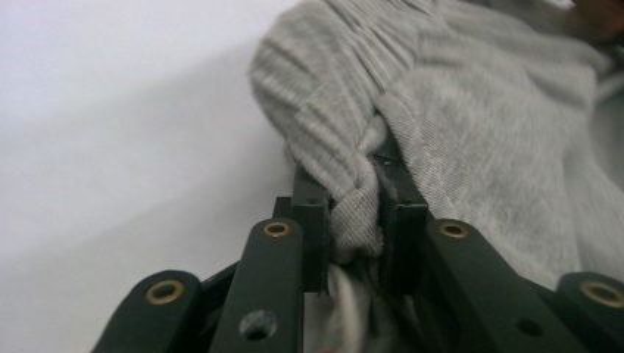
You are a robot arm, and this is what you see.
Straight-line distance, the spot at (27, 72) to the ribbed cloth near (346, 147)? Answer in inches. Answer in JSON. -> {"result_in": 5.3}
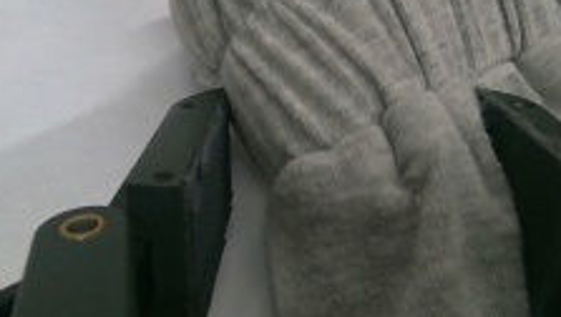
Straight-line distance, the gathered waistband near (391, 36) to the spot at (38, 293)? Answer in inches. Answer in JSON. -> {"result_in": 2.8}
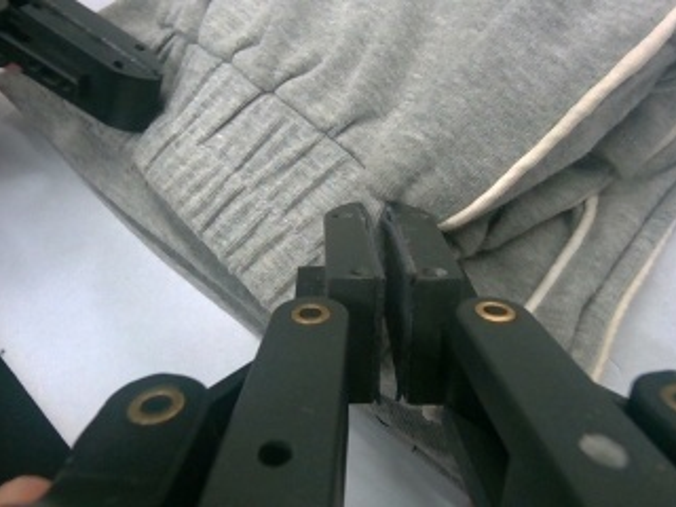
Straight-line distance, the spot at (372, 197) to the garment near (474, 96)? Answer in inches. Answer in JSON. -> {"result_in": 1.2}
